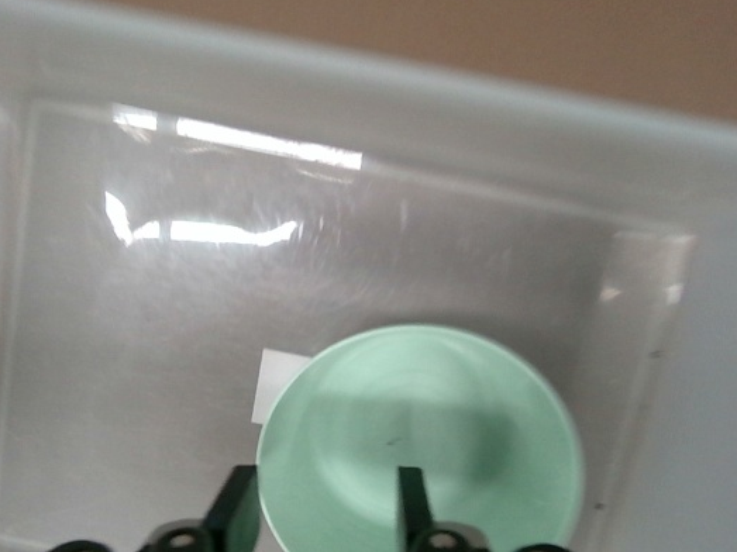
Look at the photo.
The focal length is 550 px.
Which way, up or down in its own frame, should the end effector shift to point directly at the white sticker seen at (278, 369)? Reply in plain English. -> For pointing at the white sticker seen at (278, 369), the required vertical shift in the end effector's frame is up.
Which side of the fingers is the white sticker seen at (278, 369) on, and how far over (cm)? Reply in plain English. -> Seen from the wrist camera, the white sticker seen at (278, 369) is offset from the fingertips by 2.7 centimeters left.
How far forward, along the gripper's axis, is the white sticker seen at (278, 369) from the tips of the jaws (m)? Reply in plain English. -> Moving straight along its axis, the tool tip reaches the level of the white sticker seen at (278, 369) after 0.090 meters.
